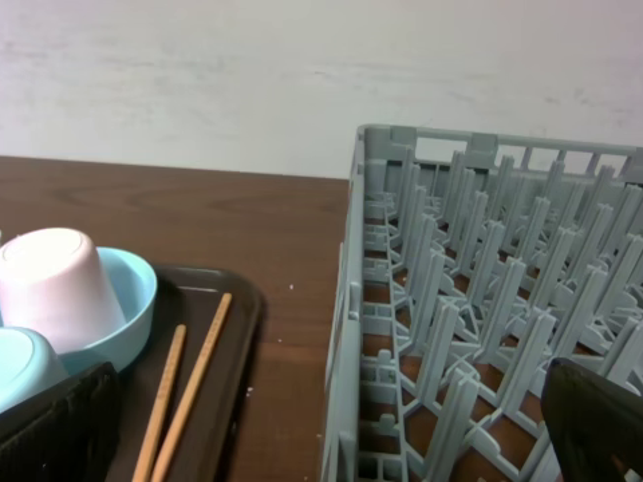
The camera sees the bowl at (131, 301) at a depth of thirty-three centimetres.
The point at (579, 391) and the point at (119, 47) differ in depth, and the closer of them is the point at (579, 391).
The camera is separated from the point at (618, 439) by seven centimetres.
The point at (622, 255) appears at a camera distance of thirty-four centimetres.
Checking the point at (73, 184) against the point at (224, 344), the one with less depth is the point at (224, 344).
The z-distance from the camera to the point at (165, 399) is twenty-eight centimetres.
